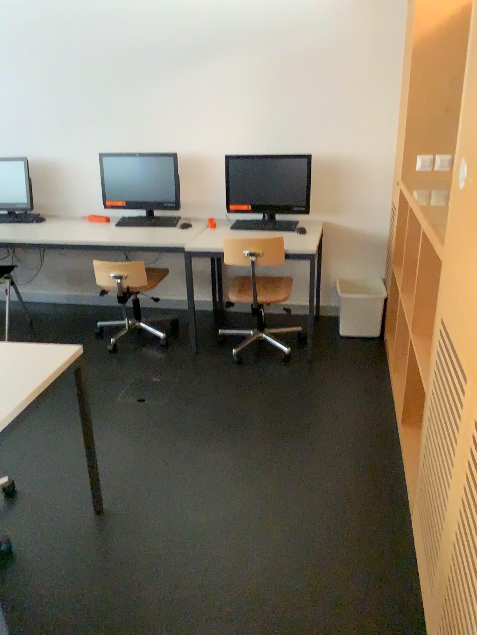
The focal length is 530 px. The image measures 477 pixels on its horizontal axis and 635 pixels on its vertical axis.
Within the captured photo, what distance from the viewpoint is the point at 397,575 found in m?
1.82

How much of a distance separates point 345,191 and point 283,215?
490mm

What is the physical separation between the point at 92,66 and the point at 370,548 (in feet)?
11.5

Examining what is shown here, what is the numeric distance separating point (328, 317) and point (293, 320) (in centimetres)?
35

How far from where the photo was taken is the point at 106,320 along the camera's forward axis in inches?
162

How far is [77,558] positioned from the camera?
1.93 metres

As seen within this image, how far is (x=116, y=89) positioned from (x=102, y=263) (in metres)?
1.24

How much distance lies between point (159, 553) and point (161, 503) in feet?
0.86

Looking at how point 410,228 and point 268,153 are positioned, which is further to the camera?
point 268,153

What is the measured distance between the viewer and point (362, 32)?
3332 mm

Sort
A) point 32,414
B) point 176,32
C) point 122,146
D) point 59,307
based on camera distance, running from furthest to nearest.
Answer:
point 59,307, point 122,146, point 176,32, point 32,414

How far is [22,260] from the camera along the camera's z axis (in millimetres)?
4266

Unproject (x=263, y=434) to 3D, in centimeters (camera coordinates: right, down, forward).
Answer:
(13, 61, 263)

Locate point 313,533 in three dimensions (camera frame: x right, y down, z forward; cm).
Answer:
(29, 85, 202)

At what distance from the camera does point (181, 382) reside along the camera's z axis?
10.4 feet

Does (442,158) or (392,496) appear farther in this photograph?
(442,158)

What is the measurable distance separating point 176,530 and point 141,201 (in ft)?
8.21

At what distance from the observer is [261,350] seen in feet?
11.3

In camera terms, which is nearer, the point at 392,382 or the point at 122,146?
the point at 392,382

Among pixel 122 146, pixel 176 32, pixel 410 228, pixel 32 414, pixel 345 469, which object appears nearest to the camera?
pixel 345 469

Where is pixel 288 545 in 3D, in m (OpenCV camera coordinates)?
(0.19, 0.87, 1.96)

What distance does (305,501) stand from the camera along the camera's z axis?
7.15 ft

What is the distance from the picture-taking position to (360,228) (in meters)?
3.78
